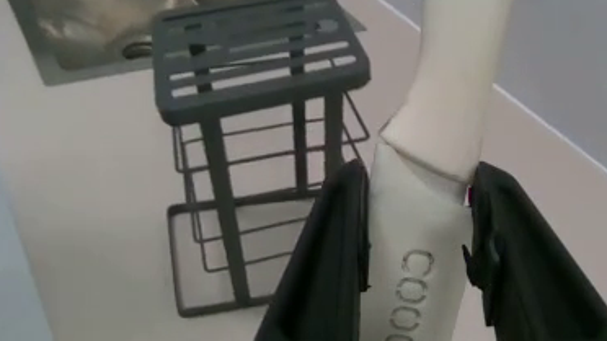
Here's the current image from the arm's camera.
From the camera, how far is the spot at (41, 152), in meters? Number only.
0.545

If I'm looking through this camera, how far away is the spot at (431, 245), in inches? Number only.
4.6

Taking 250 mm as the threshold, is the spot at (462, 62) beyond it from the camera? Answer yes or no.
No

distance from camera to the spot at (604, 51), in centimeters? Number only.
54.2

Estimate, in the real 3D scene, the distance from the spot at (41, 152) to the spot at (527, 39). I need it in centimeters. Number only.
54.9

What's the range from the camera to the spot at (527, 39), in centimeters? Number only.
62.8

